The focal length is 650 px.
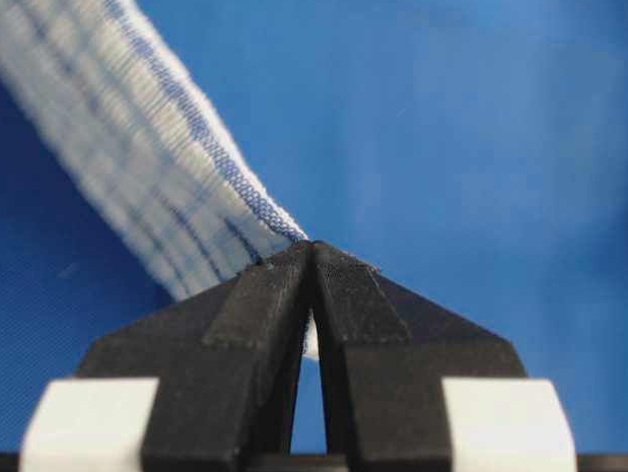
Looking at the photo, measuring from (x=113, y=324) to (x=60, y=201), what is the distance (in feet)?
0.193

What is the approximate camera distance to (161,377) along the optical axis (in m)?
0.088

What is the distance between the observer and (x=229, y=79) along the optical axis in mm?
315

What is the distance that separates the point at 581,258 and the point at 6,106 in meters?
0.305

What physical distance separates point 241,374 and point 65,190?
0.222 metres

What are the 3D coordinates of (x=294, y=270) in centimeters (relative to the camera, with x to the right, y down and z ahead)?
(-0.4, 0.7, 13.6)

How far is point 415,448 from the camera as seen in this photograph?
76mm

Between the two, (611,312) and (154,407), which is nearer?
(154,407)

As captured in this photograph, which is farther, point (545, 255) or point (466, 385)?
point (545, 255)

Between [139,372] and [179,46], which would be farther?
[179,46]

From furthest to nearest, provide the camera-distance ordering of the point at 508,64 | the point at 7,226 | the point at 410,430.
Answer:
1. the point at 508,64
2. the point at 7,226
3. the point at 410,430

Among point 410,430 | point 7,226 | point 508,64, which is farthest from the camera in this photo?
point 508,64

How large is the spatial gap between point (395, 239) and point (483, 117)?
0.309 ft

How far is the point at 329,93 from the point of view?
1.086ft

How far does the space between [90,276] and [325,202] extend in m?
0.115

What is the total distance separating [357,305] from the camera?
4.33 inches

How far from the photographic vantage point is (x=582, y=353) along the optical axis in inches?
13.77

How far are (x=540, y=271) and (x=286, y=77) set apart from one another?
0.171m

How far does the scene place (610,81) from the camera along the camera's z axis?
39.9 centimetres

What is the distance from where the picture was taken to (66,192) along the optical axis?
0.283 m

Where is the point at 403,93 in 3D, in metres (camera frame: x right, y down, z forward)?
(0.048, -0.076, 0.347)

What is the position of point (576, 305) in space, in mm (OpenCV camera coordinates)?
(144, 38, 355)

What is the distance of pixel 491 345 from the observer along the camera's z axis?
0.092 metres
